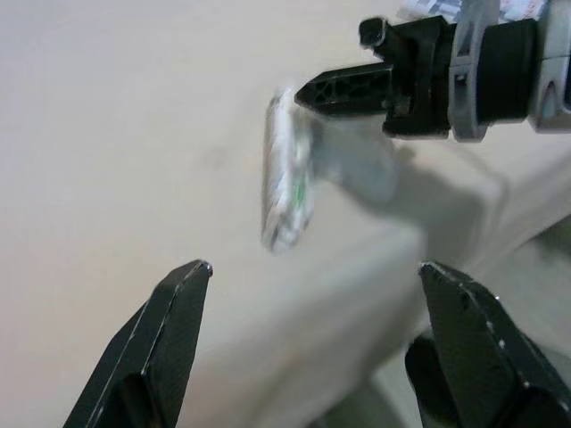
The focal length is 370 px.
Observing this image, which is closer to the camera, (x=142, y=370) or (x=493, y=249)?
(x=142, y=370)

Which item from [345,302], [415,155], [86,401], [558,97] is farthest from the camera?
[415,155]

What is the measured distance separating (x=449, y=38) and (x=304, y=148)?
11.7 centimetres

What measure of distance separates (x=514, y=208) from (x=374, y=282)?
142 millimetres

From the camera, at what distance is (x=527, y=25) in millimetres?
161

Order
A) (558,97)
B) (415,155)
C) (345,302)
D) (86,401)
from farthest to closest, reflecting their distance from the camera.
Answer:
1. (415,155)
2. (345,302)
3. (558,97)
4. (86,401)

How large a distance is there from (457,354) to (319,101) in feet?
0.580

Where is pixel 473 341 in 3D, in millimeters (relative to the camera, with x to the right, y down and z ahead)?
(40, 28, 78)

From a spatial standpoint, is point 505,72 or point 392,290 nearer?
point 505,72

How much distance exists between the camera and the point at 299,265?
0.202 meters

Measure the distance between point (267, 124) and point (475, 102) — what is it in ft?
0.498

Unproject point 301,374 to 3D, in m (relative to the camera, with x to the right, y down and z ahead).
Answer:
(0.007, 0.093, 0.207)

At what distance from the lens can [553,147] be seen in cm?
30.6

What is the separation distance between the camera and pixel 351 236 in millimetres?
218

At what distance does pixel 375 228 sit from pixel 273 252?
6.6cm

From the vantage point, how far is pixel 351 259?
21.1 centimetres

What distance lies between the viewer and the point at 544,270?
32.89 inches

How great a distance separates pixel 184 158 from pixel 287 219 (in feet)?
0.278

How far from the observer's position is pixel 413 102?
0.184 m

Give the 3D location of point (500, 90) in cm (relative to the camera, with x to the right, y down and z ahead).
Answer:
(9.7, -5.5, 16.5)

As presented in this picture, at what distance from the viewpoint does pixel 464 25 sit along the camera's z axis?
0.538 feet

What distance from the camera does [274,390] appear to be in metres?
0.199

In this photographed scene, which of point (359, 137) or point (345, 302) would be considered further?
point (359, 137)
